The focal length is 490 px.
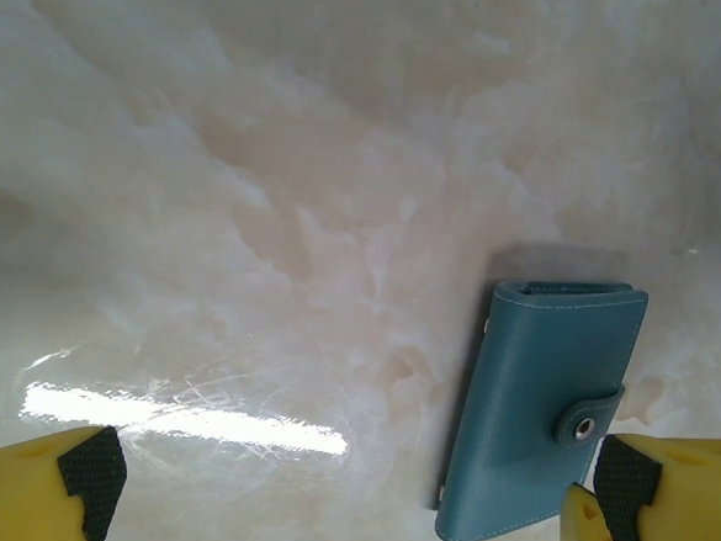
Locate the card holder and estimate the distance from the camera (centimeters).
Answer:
(542, 409), 17.8 centimeters

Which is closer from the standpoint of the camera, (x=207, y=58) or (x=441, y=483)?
(x=207, y=58)

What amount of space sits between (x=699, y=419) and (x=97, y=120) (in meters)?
0.328

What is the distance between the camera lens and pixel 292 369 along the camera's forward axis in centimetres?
14.9

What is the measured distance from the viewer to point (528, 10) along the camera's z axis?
149mm

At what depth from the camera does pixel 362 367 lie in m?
0.161

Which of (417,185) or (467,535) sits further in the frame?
(467,535)

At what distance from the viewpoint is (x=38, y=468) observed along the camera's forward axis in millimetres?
71

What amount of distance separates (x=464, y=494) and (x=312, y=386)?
7.6 centimetres

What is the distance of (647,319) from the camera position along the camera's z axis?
0.225m

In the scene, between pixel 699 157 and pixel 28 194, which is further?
pixel 699 157

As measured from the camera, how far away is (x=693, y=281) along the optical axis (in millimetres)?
232

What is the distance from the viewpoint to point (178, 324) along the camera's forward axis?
13.0cm

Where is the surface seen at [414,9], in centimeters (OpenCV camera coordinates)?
(1.5, -7.2, 13.3)

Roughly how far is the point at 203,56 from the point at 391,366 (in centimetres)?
10.9

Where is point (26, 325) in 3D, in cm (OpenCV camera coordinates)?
(-8.0, 1.3, 11.4)

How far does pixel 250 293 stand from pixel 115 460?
5.6 centimetres

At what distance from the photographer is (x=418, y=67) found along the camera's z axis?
139 mm
